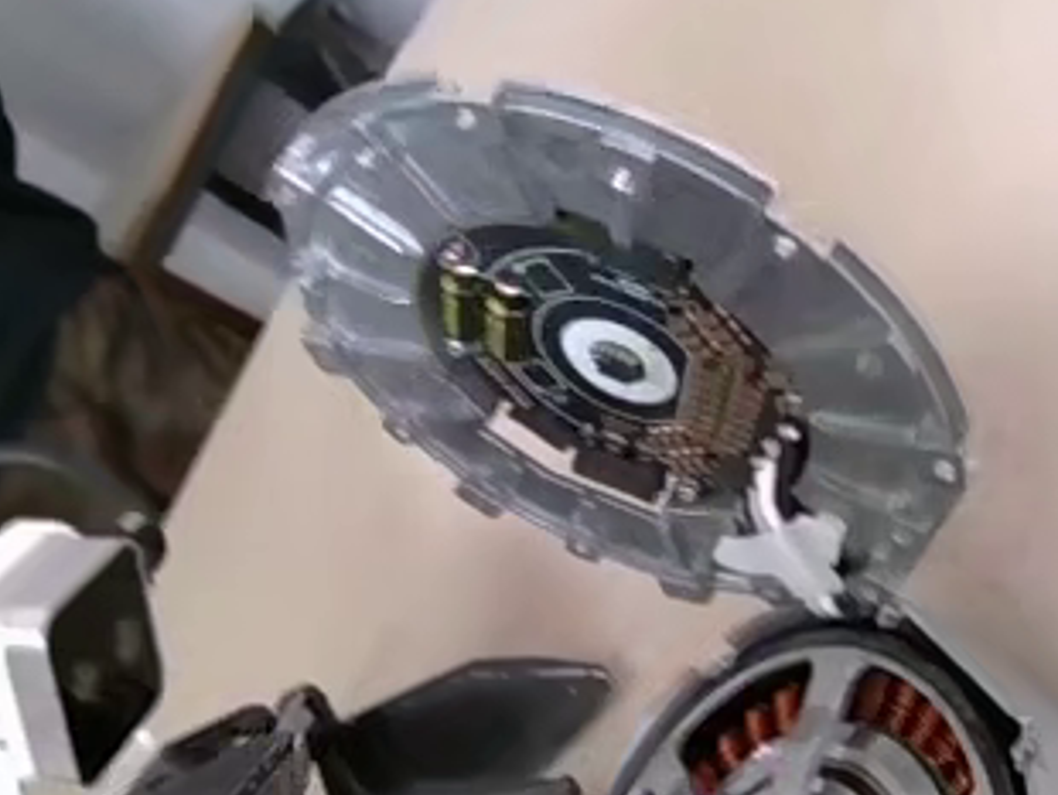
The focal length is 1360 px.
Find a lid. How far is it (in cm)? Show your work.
Pixel: (575, 301)
Opposite edges: (278, 175), (955, 501)
Size in pixels = √((955 − 278)² + (501 − 175)²) = 751 px
Actual size ≈ 9.2 cm
Distance = focal length × actual size / size in pixels = 1360 × 9.2 / 751 = 16.7 cm
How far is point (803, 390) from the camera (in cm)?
16.1
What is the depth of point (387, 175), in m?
0.16
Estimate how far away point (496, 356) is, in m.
0.19
